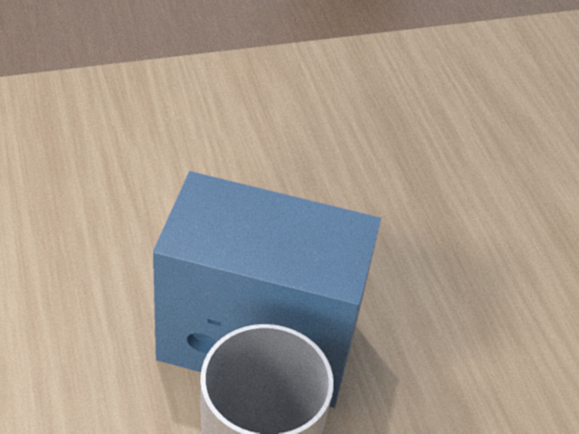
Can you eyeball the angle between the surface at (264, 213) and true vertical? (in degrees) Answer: 90°
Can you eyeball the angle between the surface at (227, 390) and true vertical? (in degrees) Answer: 5°
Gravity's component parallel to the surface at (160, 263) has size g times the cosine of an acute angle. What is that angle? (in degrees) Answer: 0°
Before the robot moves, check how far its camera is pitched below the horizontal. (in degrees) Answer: 48°
